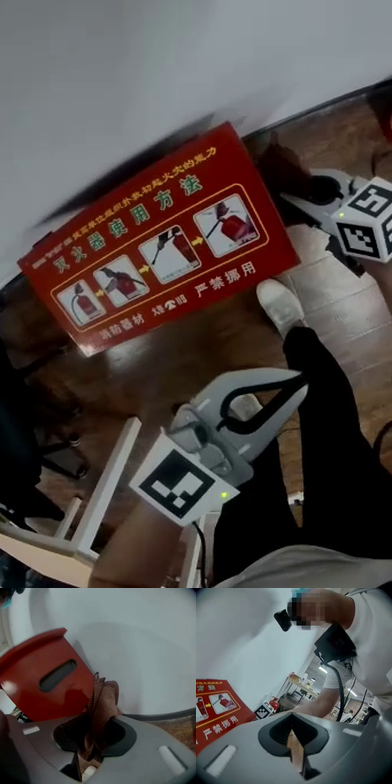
**Can you tell how far the spot at pixel (x=99, y=696) is from the camera? Tell me briefly.**
Somewhere near 97 millimetres.

**Need the farther of the spot at pixel (x=116, y=721) and the spot at pixel (x=109, y=700) from the camera. Tell me briefly.**
It would be the spot at pixel (x=109, y=700).

**What is the depth value of the cloth at (x=104, y=698)? Tell me briefly.**
Roughly 97 millimetres from the viewpoint.

**Tell me how far into the scene the spot at pixel (x=106, y=698) sits, measured from the camera. Tell me briefly.**
About 97 millimetres.

**Estimate how far from the lens the spot at pixel (x=109, y=717) is. Tell me briefly.**
I'd estimate 87 millimetres.

**How far is the spot at pixel (x=99, y=712) located from the spot at pixel (x=95, y=724)? Tell me briefly.**
They're about 22 millimetres apart.

**Where along the depth axis is the spot at pixel (x=95, y=724), counting from the camera? Tell me briefly.**
It's about 90 millimetres away.

**How far is the spot at pixel (x=99, y=712) from where the picture was taken? Tell me briefly.**
Roughly 92 millimetres.

